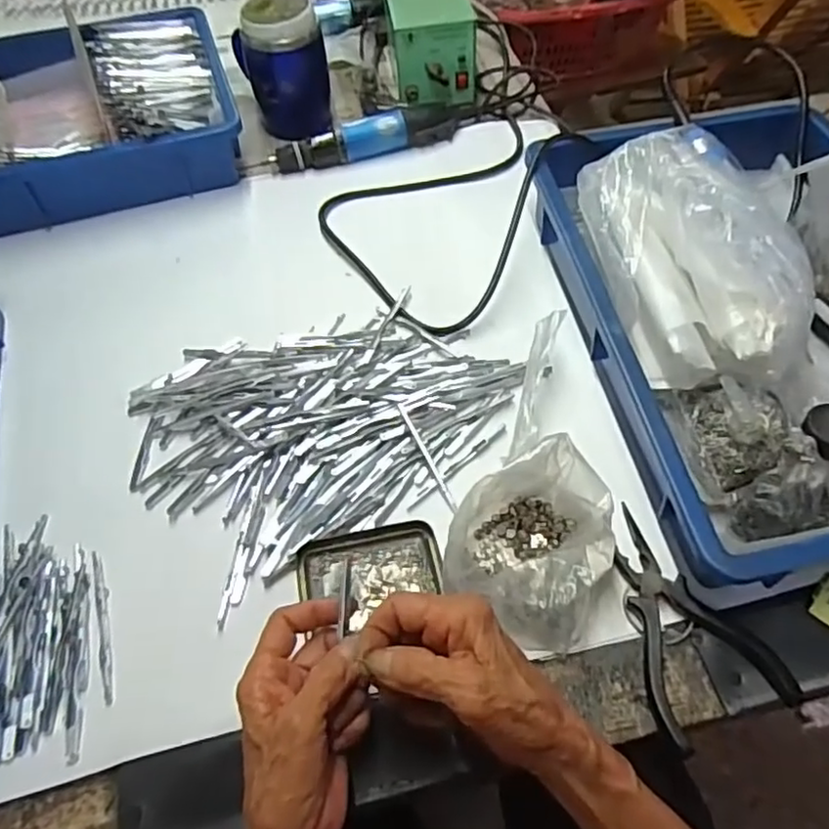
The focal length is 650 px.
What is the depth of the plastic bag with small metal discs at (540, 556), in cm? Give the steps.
Edges: (554, 434), (554, 653)
True size parallel to the image plane ≈ 14.3 cm
Size in the image = 653 - 434 = 219 px
Depth = focal length * true size / size in the image = 650 * 14.3 / 219 = 42.4 cm
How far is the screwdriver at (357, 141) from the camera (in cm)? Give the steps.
Edges: (241, 166), (477, 111)
True size parallel to the image plane ≈ 26.6 cm
Size in the image = sqrt((477 - 241)^2 + (166 - 111)^2) = 242 px
Depth = focal length * true size / size in the image = 650 * 26.6 / 242 = 71.4 cm
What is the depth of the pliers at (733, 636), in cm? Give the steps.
Edges: (623, 515), (803, 695)
True size parallel to the image plane ≈ 16.2 cm
Size in the image = sqrt((803 - 623)^2 + (695 - 515)^2) = 255 px
Depth = focal length * true size / size in the image = 650 * 16.2 / 255 = 41.3 cm
